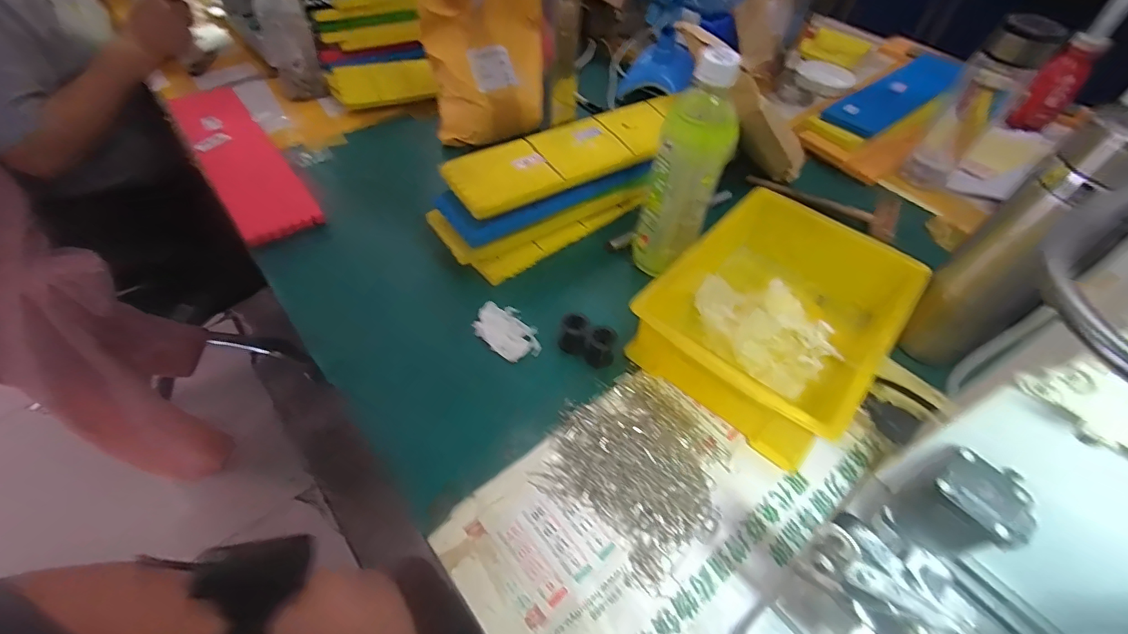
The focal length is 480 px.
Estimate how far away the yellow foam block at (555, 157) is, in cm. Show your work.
Opposite edges: (441, 177), (671, 105)
Physical size ≈ 26.0 cm
Apparent size = sqrt((671 - 441)^2 + (177 - 105)^2) = 241 px
Depth = focal length * physical size / apparent size = 480 * 26.0 / 241 = 51.8 cm
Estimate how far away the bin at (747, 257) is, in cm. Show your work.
Opposite edges: (632, 299), (850, 422)
Physical size ≈ 23.5 cm
Apparent size = sqrt((850 - 632)^2 + (422 - 299)^2) = 250 px
Depth = focal length * physical size / apparent size = 480 * 23.5 / 250 = 45.1 cm
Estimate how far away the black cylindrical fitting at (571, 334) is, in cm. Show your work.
Opposite edges: (577, 313), (569, 354)
Physical size ≈ 3.8 cm
Apparent size = sqrt((577 - 569)^2 + (354 - 313)^2) = 42 px
Depth = focal length * physical size / apparent size = 480 * 3.8 / 42 = 43.4 cm
